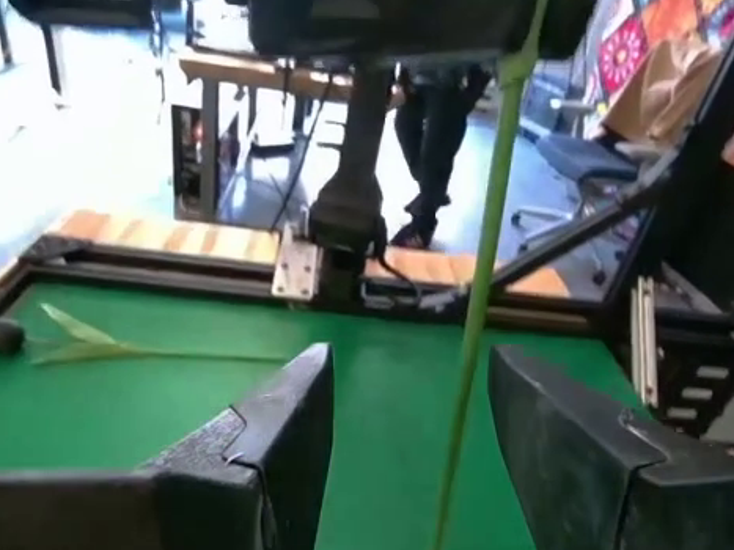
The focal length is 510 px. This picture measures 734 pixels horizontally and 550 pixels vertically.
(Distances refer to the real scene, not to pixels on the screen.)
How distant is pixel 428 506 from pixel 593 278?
2276mm

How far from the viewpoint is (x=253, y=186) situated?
270.4 centimetres

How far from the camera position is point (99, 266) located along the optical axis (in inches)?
24.35

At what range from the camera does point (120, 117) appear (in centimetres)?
345.0

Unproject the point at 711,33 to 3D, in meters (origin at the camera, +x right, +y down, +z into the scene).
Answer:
(1.631, -1.143, 2.405)

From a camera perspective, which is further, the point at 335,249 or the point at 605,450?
the point at 335,249

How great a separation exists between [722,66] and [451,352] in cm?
41.0

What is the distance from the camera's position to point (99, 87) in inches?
151.23

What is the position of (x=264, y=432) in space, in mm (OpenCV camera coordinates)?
(-13, 21, 66)

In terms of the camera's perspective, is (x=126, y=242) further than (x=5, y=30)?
No

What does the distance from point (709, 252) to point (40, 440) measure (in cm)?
295.1

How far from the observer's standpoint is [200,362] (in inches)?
20.86

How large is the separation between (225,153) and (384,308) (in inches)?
80.31

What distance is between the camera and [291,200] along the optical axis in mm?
2652

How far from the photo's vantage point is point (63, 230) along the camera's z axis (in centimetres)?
67.7

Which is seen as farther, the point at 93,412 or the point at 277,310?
the point at 277,310

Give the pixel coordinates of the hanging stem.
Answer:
[488,261]

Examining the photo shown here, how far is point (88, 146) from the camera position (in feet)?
9.79
